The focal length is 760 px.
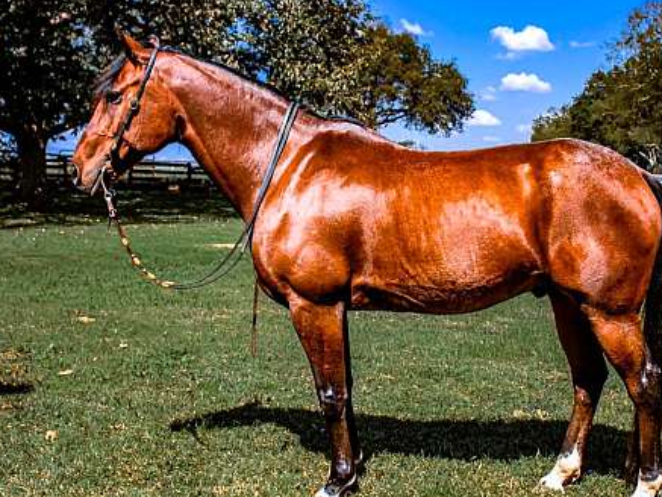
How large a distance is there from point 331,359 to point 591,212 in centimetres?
171

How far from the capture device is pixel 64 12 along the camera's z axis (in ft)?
75.8

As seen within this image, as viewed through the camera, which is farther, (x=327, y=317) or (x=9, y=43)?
(x=9, y=43)

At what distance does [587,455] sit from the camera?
205 inches

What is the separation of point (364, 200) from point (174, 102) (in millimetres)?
1370

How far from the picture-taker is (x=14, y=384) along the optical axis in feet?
22.3

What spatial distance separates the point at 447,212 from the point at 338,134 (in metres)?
0.93

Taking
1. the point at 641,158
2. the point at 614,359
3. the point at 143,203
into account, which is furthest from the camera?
the point at 641,158

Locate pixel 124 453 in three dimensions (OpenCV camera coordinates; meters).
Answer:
(-1.39, 1.38, 5.23)

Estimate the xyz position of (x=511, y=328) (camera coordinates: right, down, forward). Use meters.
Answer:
(2.23, 0.99, 9.34)

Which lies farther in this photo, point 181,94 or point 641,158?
point 641,158

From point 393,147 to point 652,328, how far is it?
6.16ft

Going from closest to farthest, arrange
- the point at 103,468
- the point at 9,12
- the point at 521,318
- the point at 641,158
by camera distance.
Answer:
the point at 103,468, the point at 521,318, the point at 9,12, the point at 641,158

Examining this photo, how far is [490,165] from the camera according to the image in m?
4.40

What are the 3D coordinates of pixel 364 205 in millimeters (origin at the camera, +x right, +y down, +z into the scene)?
(193, -250, 4377)

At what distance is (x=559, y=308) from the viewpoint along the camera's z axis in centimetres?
478

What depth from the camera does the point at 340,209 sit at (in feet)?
14.3

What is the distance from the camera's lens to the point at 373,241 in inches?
172

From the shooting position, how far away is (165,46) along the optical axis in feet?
15.8

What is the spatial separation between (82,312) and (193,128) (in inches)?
229

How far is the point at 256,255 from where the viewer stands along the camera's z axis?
450 centimetres

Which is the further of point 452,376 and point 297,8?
point 297,8

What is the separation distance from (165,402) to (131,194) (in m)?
29.7
